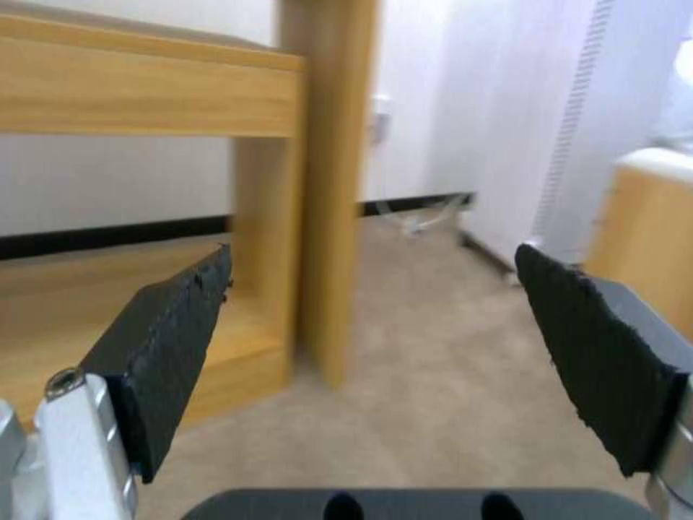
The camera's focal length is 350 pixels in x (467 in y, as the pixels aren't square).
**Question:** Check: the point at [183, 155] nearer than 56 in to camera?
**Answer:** Yes

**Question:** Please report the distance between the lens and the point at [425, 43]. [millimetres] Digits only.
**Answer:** 1433

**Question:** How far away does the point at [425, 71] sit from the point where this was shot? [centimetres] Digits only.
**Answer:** 147.3

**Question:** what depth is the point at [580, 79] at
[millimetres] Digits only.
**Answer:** 994

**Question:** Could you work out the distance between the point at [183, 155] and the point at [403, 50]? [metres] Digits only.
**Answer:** 0.880

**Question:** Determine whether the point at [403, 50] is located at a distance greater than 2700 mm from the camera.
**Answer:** No

